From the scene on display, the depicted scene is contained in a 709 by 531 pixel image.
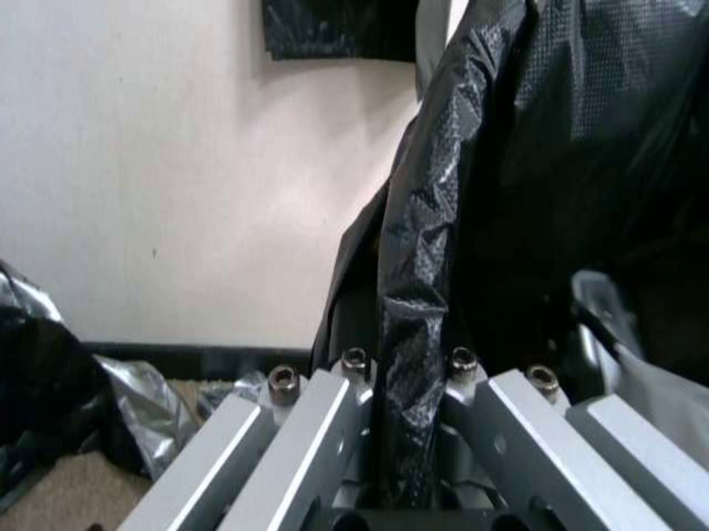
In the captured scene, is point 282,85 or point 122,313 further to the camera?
point 122,313

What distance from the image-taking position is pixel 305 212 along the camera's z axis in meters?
0.480

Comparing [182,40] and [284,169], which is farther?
[284,169]

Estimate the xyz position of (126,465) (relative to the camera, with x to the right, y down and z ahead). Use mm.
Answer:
(-257, 171, 408)

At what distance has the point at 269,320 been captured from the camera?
53.9 cm

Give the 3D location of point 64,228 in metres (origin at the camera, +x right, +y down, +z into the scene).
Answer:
(-0.337, -0.033, 0.420)

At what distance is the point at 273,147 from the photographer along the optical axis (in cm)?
43.5

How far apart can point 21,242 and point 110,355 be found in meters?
0.148

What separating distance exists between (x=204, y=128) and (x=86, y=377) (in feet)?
0.777

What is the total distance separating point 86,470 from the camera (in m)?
0.421

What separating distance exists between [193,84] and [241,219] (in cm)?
13.1

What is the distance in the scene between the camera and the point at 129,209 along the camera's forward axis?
42.8 centimetres

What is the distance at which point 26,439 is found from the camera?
39.0cm

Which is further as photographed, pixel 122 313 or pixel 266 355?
pixel 266 355

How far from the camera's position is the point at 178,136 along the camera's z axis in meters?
0.406

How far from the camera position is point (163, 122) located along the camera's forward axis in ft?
1.301

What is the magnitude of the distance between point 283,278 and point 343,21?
10.37 inches
